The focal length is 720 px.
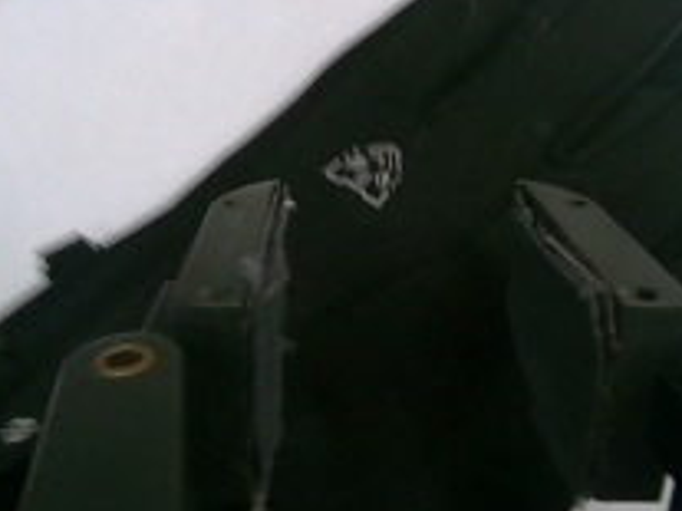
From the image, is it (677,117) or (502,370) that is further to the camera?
(677,117)

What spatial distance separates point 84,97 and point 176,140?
0.096 feet

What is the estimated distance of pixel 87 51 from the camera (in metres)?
0.192

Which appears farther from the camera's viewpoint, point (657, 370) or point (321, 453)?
point (321, 453)

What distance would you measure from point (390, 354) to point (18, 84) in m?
0.123

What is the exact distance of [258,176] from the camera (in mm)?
173

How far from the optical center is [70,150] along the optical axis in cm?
18.0

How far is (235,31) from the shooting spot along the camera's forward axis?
0.637ft

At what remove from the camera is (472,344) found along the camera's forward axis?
0.497ft

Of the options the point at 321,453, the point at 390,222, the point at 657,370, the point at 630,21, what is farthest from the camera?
the point at 630,21

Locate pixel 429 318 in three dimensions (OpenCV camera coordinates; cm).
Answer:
(1.9, 1.3, 15.6)

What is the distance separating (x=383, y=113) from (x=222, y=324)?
114 millimetres

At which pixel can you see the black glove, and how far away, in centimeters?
[499,87], 18.0 centimeters

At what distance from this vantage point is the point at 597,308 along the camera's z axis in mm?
76

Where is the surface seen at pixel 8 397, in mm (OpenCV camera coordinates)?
(-68, 29, 148)

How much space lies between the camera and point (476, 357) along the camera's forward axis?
0.150 metres

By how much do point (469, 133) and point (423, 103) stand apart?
0.55 inches

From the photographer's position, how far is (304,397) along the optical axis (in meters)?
0.145
